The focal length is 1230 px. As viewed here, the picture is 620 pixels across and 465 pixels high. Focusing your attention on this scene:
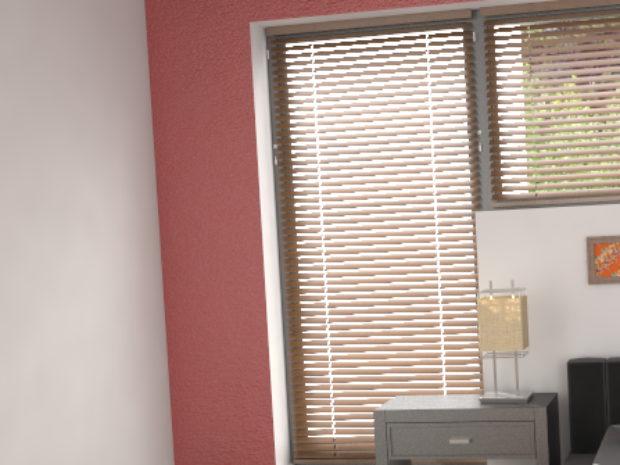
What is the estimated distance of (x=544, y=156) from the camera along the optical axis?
539 cm

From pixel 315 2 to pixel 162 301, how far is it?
60.3 inches

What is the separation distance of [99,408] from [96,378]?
13cm

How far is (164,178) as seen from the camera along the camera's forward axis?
576 cm

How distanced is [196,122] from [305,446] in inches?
62.3

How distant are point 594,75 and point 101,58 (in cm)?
213

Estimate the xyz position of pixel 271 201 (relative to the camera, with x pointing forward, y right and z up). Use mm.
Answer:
(5758, -177, 139)

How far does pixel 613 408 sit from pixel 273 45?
7.55ft

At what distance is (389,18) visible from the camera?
5.58 m

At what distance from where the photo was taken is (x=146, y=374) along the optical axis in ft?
18.2

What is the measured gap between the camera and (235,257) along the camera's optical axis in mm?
5661

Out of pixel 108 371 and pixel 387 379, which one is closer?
pixel 108 371

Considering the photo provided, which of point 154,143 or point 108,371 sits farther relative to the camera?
point 154,143

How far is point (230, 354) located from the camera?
568 centimetres

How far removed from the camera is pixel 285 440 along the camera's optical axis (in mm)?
5757

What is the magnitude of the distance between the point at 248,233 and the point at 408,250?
728 mm

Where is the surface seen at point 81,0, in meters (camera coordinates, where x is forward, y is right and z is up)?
(5.19, -0.93, 0.94)

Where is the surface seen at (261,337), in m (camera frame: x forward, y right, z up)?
(5.63, -0.22, -0.48)

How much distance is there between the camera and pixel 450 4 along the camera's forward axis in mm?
5364

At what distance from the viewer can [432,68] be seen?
5542mm
